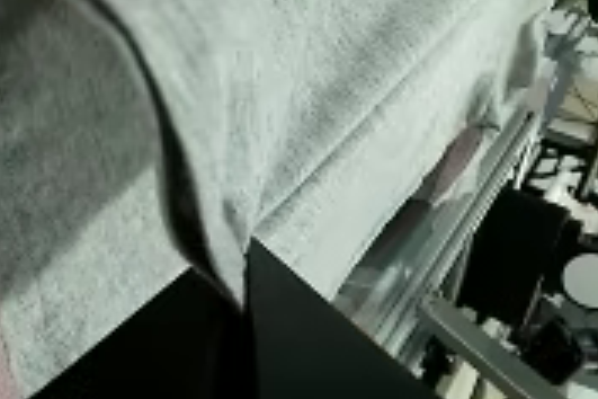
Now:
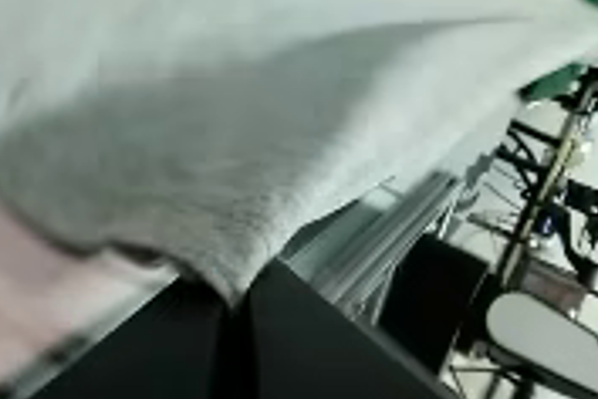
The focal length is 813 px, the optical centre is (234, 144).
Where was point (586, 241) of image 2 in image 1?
out of view
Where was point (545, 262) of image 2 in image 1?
out of view
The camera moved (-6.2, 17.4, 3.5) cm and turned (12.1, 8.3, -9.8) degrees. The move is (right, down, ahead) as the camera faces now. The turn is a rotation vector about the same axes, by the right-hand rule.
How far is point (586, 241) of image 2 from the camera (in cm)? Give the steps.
Match in image 1: out of view, so can't triangulate
Depth by eye ≈ 255.1 cm
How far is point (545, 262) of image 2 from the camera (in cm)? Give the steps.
Match in image 1: out of view, so can't triangulate
Depth by eye ≈ 282.6 cm
